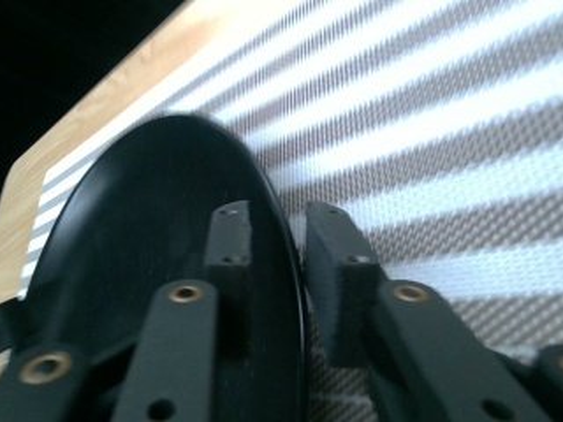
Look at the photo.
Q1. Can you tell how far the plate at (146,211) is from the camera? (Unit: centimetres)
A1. roughly 18.8 cm

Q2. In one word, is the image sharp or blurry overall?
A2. Blurry

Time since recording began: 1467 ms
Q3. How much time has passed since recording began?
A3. 1467 ms

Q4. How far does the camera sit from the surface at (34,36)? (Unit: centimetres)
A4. roughly 112.2 cm

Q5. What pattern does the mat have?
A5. Grey and white stripes

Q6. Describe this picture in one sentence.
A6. Dark gripper fingers are positioned around the rim of a dark, plate-like object resting on a striped mat, with a light wooden surface at the left.

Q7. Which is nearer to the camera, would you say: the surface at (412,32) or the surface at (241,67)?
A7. the surface at (412,32)

